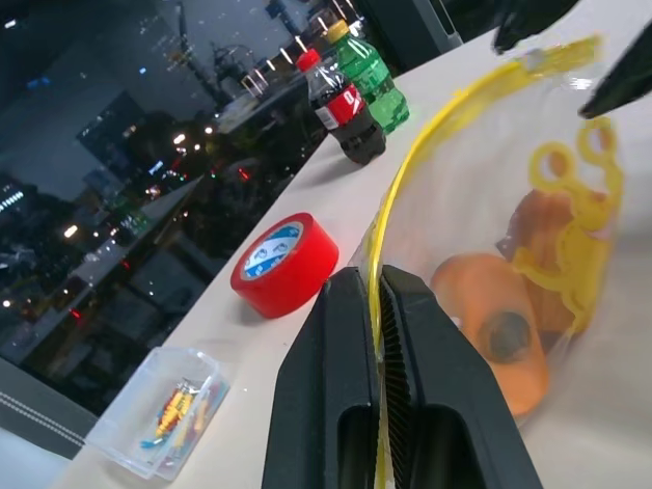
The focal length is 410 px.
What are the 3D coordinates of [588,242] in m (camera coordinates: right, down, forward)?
(0.112, -0.001, 0.173)

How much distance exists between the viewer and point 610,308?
19.2 centimetres

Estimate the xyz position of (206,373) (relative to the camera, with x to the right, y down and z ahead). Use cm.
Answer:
(-10.4, 11.3, 35.8)

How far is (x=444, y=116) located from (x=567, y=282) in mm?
111

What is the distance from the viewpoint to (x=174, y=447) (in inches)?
12.59

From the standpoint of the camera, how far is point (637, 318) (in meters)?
0.182

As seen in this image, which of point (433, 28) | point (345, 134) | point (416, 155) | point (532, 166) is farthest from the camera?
point (433, 28)

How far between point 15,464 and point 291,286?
0.493 metres

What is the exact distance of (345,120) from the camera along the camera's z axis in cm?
50.6

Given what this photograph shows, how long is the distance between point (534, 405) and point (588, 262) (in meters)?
0.067

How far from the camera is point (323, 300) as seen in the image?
0.079 metres

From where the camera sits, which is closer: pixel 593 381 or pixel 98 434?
pixel 593 381

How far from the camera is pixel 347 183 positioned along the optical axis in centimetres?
53.3

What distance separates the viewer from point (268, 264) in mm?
405

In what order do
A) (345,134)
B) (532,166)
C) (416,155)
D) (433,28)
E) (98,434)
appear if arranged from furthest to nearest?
(433,28), (345,134), (98,434), (532,166), (416,155)

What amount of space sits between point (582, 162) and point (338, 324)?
14.1cm

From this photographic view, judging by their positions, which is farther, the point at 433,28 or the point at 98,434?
the point at 433,28

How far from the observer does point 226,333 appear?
0.433 m

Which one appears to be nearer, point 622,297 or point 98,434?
point 622,297

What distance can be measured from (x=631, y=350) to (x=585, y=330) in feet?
0.065

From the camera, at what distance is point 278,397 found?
6.3cm

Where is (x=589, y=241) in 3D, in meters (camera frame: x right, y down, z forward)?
(0.112, -0.001, 0.173)
